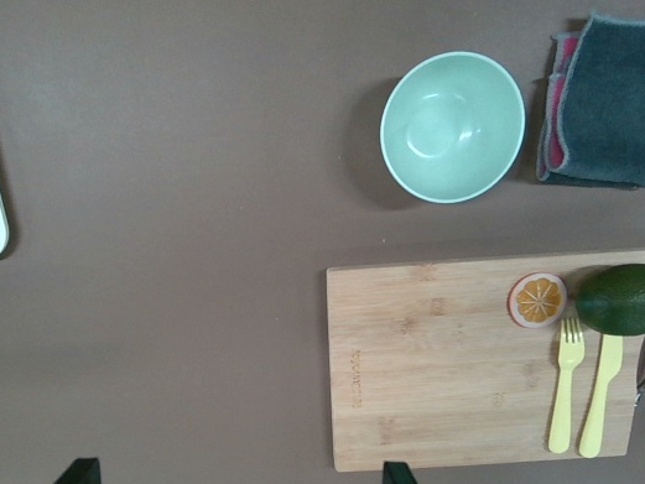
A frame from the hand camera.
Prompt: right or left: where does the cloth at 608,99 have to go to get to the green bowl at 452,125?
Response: Left

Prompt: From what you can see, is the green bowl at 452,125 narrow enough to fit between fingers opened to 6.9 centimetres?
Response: No

